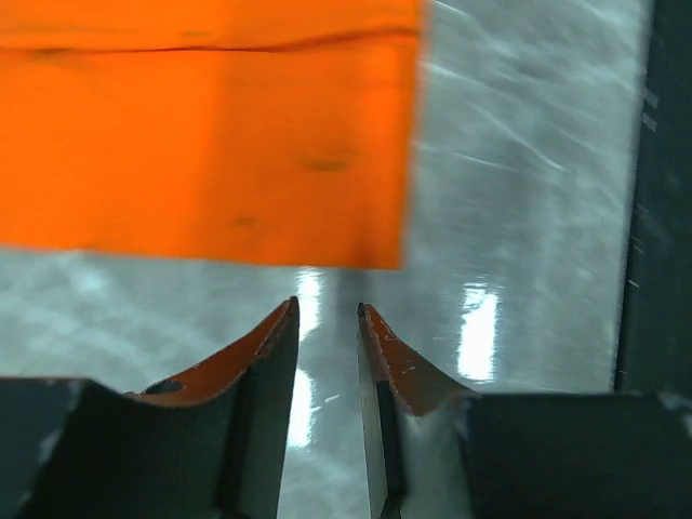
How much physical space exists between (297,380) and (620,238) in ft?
0.54

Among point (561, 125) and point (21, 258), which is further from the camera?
point (21, 258)

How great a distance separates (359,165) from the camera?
202 mm

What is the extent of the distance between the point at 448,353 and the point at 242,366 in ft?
0.45

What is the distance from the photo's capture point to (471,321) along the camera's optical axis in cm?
20.0

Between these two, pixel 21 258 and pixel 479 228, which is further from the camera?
pixel 21 258

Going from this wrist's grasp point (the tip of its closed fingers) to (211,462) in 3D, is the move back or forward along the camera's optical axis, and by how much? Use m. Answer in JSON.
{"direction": "back", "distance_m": 0.092}

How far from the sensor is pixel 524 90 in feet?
0.65

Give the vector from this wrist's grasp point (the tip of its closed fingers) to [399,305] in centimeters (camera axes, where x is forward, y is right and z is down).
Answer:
(5.5, 3.2, 0.3)

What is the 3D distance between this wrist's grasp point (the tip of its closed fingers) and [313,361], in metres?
0.07

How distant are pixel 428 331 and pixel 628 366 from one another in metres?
0.09

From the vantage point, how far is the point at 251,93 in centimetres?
20.7

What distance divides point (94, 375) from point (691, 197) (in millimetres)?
302

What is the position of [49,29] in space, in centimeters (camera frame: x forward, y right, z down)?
(21.7, -15.3, -12.1)

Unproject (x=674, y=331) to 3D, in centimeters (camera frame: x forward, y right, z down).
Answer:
(18.9, 14.9, 3.1)

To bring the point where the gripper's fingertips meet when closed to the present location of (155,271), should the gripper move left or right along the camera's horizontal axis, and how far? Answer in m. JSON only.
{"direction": "left", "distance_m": 0.091}

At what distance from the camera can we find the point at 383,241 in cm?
20.1

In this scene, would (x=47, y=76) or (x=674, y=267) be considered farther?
(x=47, y=76)

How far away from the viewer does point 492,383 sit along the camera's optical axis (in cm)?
20.0

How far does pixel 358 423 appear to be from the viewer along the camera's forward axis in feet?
0.68

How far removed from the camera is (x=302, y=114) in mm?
205

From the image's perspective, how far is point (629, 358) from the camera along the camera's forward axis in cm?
19.2

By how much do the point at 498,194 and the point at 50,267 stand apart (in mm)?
232

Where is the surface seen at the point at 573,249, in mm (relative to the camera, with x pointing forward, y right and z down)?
(195, 106, -6)
